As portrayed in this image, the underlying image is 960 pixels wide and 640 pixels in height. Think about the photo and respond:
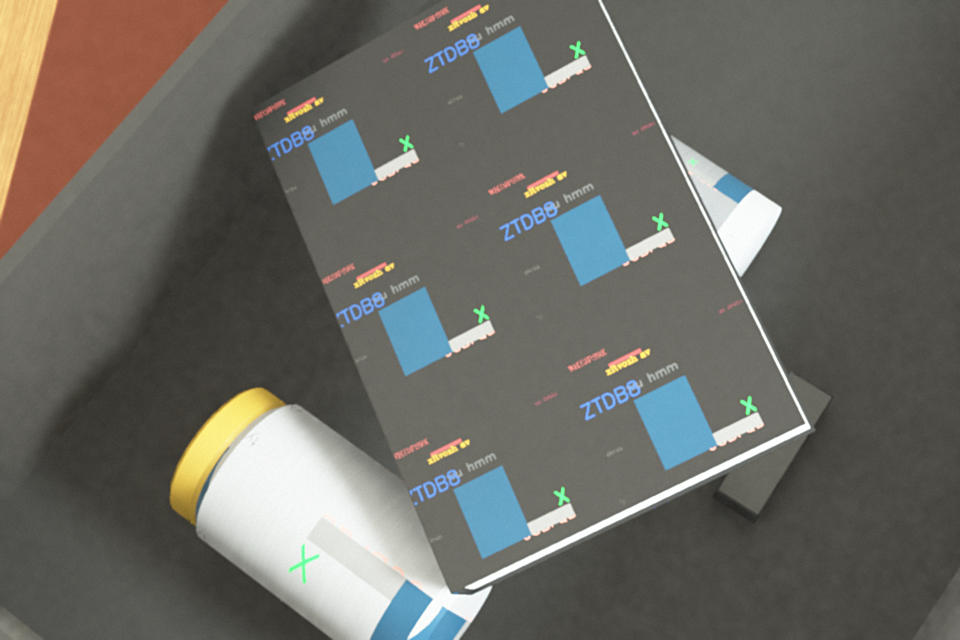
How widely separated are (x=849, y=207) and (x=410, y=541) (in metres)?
0.30

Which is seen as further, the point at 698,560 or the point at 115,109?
the point at 115,109

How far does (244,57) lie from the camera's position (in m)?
0.76

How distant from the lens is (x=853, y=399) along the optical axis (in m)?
0.84

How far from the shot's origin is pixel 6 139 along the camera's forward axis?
74.47 inches

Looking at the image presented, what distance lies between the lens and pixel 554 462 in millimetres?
689

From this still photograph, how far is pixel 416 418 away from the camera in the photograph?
2.330 ft

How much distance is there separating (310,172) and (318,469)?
5.03 inches

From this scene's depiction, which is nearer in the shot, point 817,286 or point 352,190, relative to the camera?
point 352,190

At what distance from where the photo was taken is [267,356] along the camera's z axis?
0.85m

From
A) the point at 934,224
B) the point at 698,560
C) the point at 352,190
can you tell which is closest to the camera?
the point at 352,190

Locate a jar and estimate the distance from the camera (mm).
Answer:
[316,523], 729 mm

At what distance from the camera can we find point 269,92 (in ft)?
2.65

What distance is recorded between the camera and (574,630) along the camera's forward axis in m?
0.81

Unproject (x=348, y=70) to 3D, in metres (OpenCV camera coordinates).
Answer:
(-0.057, -0.108, 0.746)

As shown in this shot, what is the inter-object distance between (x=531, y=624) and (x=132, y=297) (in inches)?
9.58

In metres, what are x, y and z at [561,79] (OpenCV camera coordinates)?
(0.034, -0.100, 0.714)

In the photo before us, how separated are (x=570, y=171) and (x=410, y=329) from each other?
9.3cm
